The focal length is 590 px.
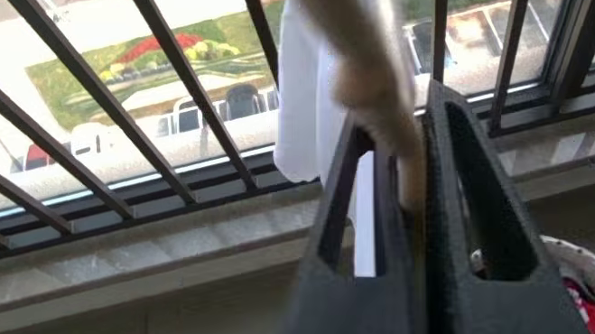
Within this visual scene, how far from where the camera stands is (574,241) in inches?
46.13

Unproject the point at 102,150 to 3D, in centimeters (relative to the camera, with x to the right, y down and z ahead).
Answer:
(-28.7, -2.7, 92.5)

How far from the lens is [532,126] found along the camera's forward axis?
1.035 meters

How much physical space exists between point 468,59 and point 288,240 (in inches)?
17.06

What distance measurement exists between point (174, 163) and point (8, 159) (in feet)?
0.769

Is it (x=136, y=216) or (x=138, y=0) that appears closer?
(x=138, y=0)

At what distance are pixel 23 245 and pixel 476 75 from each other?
80.3cm

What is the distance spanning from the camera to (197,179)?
1.011 metres

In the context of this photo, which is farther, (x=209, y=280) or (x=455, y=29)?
(x=209, y=280)

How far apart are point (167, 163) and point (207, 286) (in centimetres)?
39.3

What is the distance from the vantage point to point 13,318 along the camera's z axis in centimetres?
114.3

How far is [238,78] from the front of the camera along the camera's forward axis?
0.800m

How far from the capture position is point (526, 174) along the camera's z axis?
104.8cm

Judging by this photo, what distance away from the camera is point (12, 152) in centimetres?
89.5

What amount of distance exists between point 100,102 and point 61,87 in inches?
1.96

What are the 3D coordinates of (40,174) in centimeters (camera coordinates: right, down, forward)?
(-39.1, 1.0, 96.3)

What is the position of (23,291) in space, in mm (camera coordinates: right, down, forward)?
(-452, 206, 1062)

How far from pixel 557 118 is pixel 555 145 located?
0.051m

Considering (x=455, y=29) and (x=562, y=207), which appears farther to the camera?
(x=562, y=207)

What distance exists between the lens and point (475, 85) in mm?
966

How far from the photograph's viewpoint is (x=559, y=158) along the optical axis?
1.036 m
